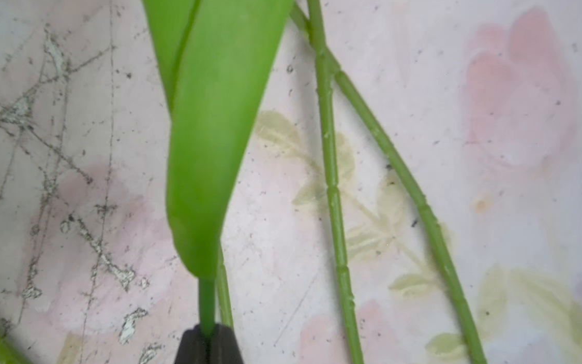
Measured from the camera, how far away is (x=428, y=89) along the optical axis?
0.17m

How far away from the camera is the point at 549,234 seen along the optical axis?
0.675 feet

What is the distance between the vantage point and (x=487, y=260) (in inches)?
7.82

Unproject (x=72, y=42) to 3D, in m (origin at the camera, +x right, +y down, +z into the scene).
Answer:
(-0.083, -0.050, 0.115)

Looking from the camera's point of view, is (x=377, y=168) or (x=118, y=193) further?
(x=377, y=168)

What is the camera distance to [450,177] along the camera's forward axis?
18.1 centimetres

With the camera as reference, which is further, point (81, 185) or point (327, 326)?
point (327, 326)

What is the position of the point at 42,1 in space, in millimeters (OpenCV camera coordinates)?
(-92, -63, 108)

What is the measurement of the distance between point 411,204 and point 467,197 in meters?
0.03

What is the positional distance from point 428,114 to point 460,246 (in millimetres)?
63

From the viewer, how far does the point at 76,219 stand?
5.13 inches

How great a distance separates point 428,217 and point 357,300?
0.157 ft

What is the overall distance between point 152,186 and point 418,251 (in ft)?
0.41

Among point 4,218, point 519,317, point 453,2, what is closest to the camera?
point 4,218

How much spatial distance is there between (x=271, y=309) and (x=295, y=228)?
3.8 centimetres

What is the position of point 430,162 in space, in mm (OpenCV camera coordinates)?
(59, -9, 176)

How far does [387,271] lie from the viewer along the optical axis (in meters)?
0.18

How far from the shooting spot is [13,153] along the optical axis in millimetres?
116

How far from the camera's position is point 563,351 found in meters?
0.23

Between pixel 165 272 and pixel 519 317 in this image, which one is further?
pixel 519 317

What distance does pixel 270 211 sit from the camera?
0.515 feet

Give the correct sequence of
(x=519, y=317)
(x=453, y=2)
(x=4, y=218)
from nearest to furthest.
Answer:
(x=4, y=218) → (x=453, y=2) → (x=519, y=317)

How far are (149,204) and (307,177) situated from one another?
0.226 feet
